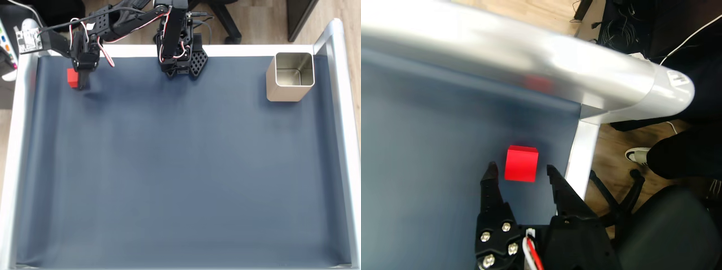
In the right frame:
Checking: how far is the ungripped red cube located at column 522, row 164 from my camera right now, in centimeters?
15.0 cm
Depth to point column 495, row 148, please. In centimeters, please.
18.8 cm
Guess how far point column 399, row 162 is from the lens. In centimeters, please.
17.0 cm
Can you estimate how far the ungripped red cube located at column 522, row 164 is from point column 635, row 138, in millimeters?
1167 mm
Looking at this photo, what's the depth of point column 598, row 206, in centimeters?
97.2 cm
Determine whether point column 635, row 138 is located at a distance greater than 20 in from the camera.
Yes
